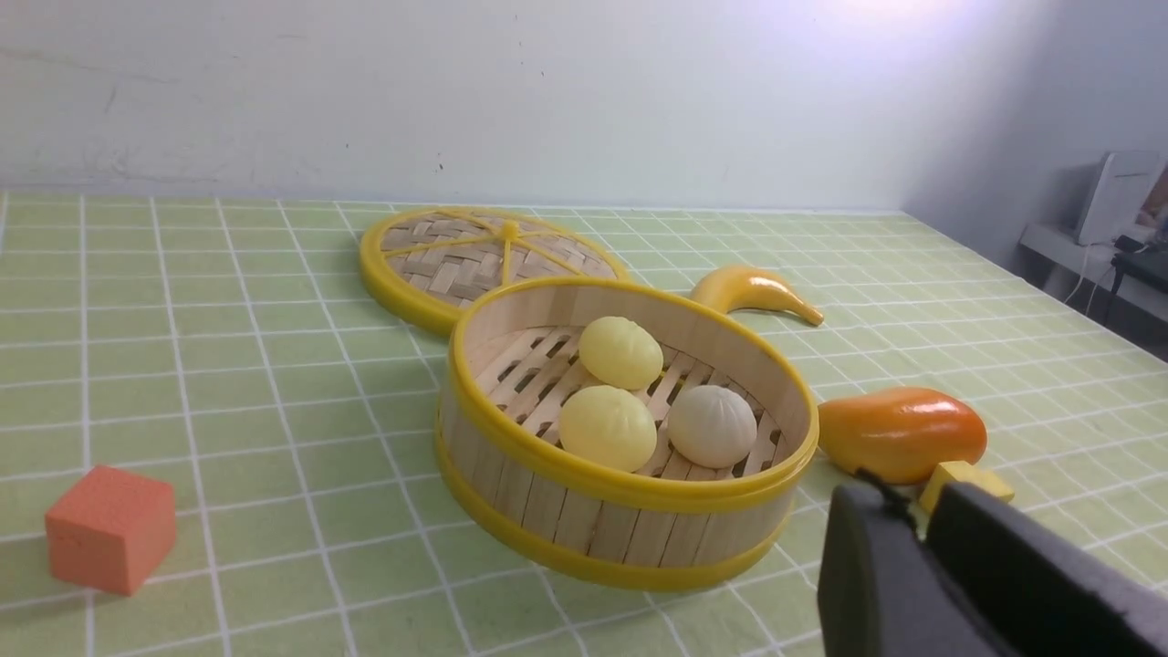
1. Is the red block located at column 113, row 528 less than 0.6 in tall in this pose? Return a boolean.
False
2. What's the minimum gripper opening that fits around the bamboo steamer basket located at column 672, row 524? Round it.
8 in
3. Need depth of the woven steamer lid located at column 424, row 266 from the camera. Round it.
Around 24 in.
